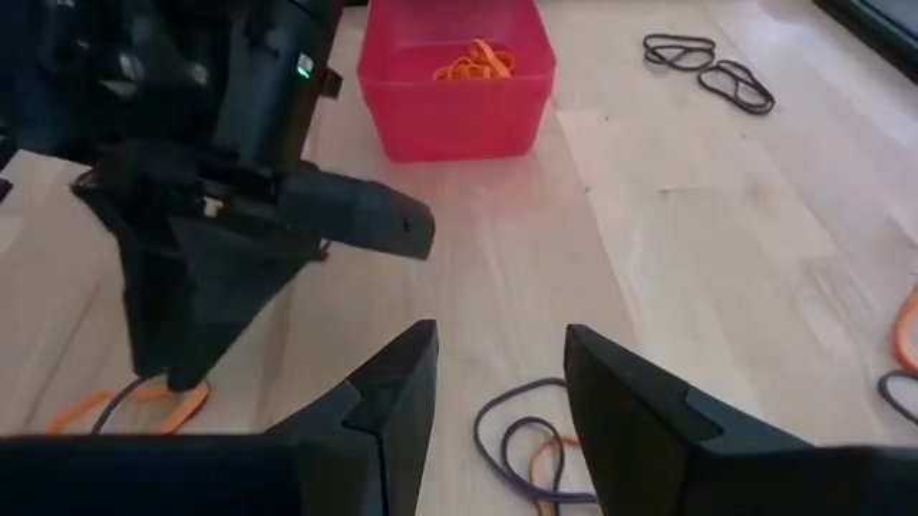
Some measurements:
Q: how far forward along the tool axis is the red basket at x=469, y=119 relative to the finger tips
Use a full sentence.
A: To be level with the red basket at x=469, y=119, the gripper must still advance 223 millimeters.
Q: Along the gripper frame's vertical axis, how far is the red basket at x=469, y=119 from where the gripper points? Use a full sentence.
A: The TCP, moving up or down in the gripper's own frame to center on the red basket at x=469, y=119, needs to go 35 millimeters up.
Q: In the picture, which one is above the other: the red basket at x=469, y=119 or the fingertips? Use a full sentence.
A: In the picture, the red basket at x=469, y=119 is above the fingertips.
